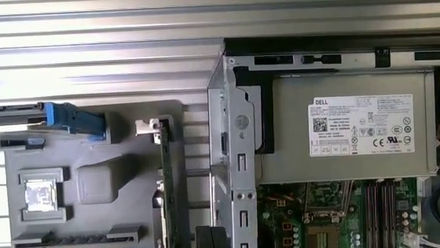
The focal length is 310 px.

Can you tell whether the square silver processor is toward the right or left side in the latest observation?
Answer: Left.
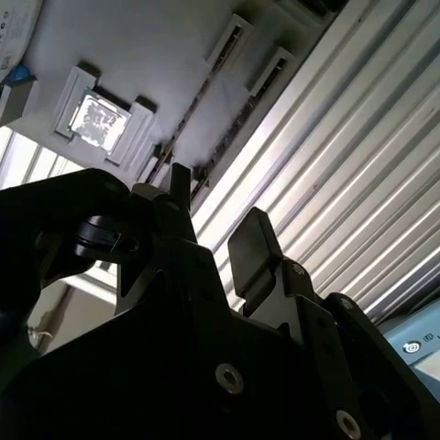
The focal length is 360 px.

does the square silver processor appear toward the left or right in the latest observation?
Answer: Left.
